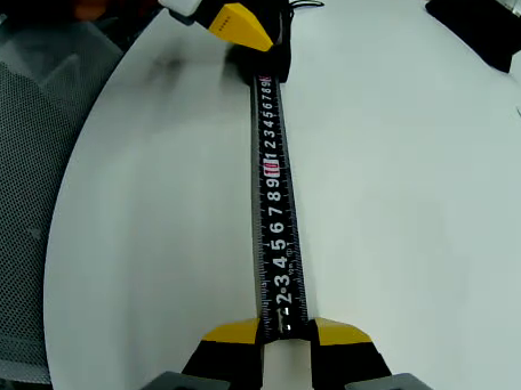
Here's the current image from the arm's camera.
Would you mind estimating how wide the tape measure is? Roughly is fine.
22 millimeters

